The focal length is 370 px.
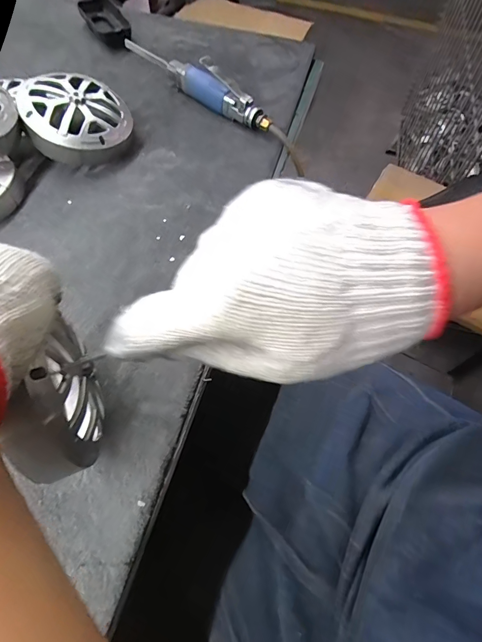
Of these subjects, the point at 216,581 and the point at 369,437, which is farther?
the point at 216,581

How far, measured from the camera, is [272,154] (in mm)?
465

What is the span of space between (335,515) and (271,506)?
0.068m

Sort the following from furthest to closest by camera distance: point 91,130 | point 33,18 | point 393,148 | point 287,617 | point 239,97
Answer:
1. point 393,148
2. point 33,18
3. point 239,97
4. point 91,130
5. point 287,617

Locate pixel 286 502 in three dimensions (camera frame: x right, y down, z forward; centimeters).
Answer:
(4.3, 17.3, 35.3)

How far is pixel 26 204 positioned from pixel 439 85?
150.5 cm

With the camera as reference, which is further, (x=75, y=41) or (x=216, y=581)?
(x=75, y=41)

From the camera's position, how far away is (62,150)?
0.403m

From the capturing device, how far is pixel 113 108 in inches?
16.88

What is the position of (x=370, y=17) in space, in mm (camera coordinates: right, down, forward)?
(726, -1709, 2091)

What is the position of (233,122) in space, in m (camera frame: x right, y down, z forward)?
(-0.010, -0.258, 0.482)

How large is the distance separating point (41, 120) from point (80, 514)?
38.5cm

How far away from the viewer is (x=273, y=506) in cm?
35.3

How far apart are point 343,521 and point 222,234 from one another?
0.260 m

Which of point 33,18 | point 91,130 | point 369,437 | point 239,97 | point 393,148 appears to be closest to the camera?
point 369,437

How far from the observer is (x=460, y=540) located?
212 mm

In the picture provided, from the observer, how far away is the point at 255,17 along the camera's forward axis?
1520 mm

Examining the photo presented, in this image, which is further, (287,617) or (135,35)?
(135,35)

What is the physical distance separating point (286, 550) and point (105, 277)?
0.969 feet

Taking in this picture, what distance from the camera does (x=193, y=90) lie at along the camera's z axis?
496mm

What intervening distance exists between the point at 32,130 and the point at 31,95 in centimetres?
4.0

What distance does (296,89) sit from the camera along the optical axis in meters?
0.523

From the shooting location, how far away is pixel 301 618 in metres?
0.281
